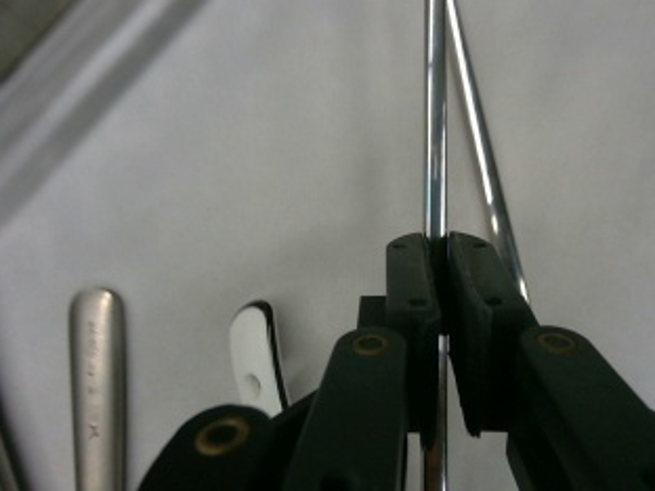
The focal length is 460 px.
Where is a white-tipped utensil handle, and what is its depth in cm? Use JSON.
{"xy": [97, 307], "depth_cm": 12.0}
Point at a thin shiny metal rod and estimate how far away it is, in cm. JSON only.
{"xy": [498, 215], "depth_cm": 13.0}
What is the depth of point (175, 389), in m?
0.121
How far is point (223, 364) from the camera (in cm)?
12.2
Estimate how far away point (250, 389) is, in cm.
12.2
